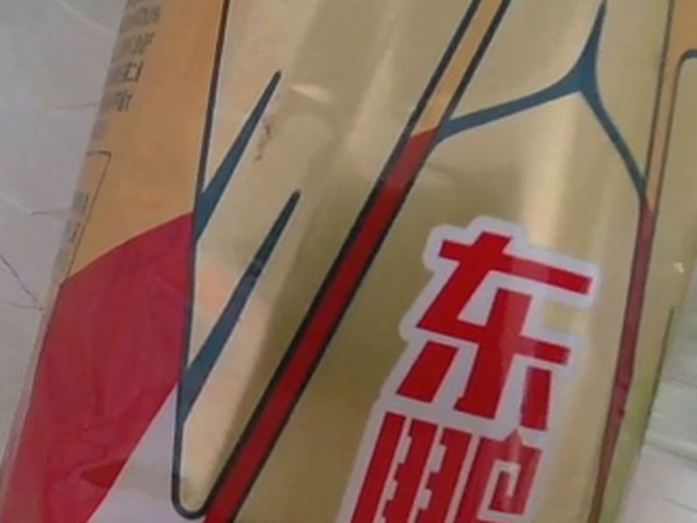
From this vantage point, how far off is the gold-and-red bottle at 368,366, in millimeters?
About 69 millimeters.
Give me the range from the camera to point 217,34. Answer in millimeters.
About 73 millimeters.
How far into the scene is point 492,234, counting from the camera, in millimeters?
About 72 millimeters.
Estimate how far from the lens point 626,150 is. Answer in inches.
About 3.0 inches.
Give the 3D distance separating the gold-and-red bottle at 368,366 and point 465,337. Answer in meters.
About 0.008 meters.
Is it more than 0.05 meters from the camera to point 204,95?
Yes.
